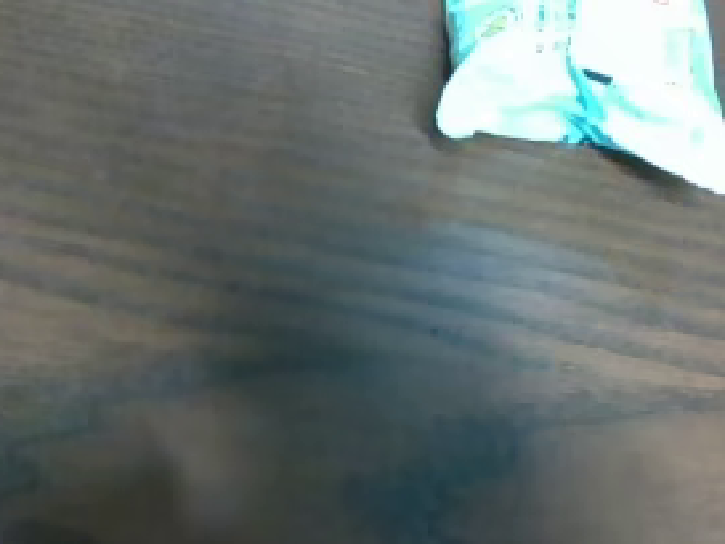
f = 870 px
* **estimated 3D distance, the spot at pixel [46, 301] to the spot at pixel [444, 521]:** 10.1 centimetres
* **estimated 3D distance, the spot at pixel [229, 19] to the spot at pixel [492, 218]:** 8.8 centimetres
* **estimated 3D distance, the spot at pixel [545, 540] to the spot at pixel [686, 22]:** 15.1 centimetres
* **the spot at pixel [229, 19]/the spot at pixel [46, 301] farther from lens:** The spot at pixel [229, 19]
